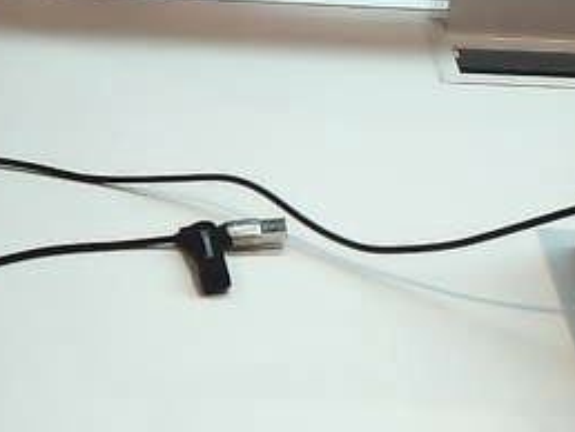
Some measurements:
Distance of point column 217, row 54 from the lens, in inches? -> Around 26.9 inches
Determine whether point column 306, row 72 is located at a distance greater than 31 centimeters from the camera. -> Yes
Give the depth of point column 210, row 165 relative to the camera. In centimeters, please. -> Around 53.4 centimeters
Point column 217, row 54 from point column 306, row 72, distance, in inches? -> Around 2.6 inches
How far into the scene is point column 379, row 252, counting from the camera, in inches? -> Around 17.4 inches
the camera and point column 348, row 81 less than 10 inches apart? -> No
